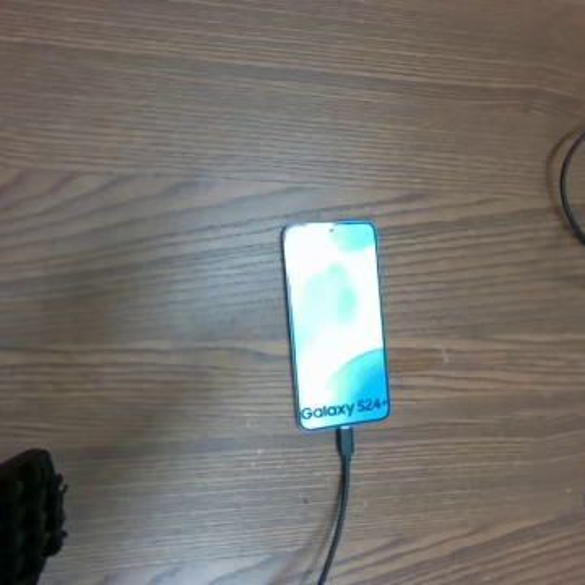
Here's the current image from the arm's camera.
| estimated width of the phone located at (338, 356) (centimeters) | 7.5 |
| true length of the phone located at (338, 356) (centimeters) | 15.7 |
